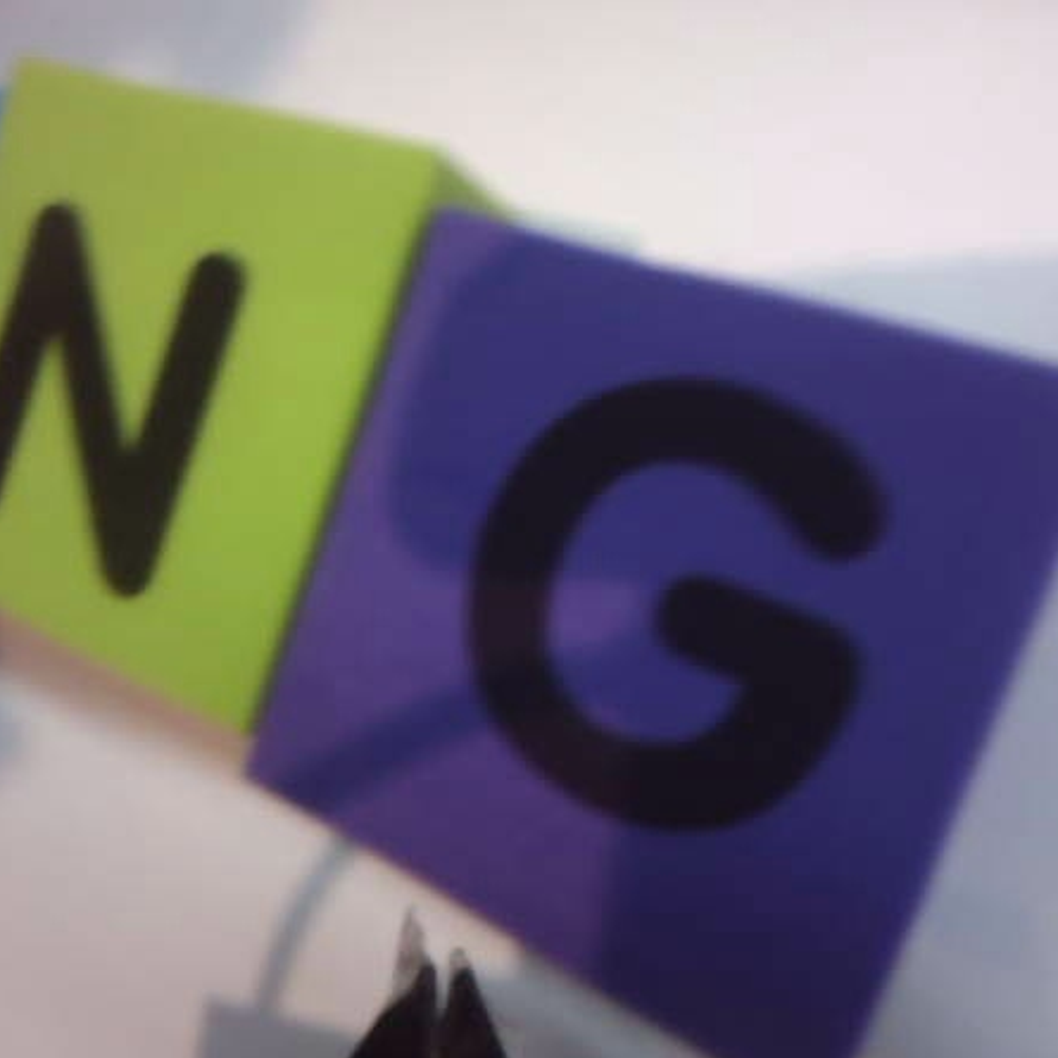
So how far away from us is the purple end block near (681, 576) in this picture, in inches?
3.0 in
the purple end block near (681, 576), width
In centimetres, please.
5.0 cm
